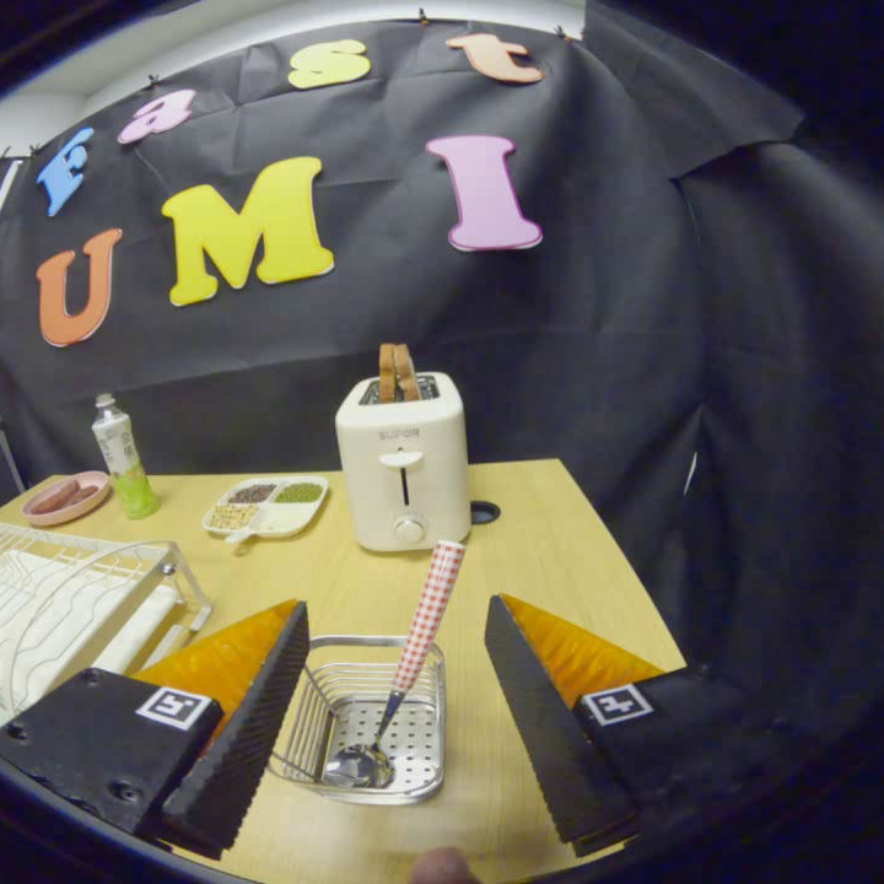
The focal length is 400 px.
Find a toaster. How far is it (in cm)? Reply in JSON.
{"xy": [402, 437], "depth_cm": 33.7}
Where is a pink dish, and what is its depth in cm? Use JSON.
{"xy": [90, 480], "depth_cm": 66.0}
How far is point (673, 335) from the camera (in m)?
0.59
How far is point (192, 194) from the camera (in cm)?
55.7
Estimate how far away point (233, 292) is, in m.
0.64
